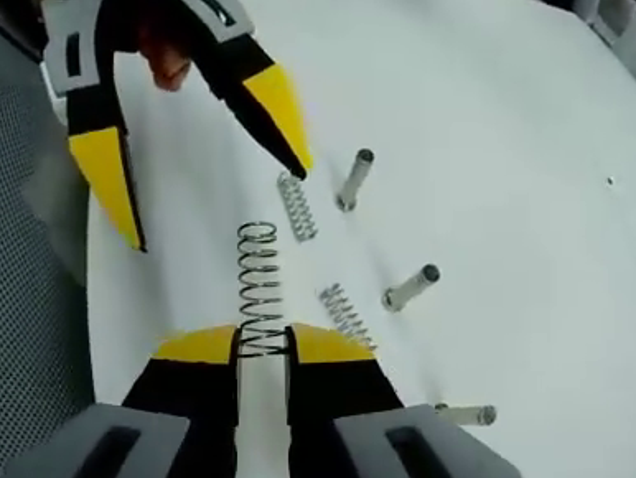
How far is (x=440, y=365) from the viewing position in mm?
227

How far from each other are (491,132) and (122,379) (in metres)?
0.407

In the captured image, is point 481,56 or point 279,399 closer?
point 279,399

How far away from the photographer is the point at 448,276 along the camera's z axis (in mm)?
258

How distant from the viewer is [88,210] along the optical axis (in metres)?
0.249

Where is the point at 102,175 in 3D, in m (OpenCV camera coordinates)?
(-0.078, -0.021, 0.108)

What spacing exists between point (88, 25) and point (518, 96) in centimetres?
48.3

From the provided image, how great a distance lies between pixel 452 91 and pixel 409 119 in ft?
0.305

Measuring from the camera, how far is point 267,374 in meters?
0.206

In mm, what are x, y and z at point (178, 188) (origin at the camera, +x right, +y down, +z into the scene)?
(-106, -37, 249)

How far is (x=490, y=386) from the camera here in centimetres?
22.5

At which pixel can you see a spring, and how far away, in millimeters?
(257, 271), 232 millimeters

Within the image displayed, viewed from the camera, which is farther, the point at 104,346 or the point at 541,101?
the point at 541,101

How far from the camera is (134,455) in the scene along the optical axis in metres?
0.045

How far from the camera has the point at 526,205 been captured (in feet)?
1.006

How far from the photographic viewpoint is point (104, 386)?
0.180 meters

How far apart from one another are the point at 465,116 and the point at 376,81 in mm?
108
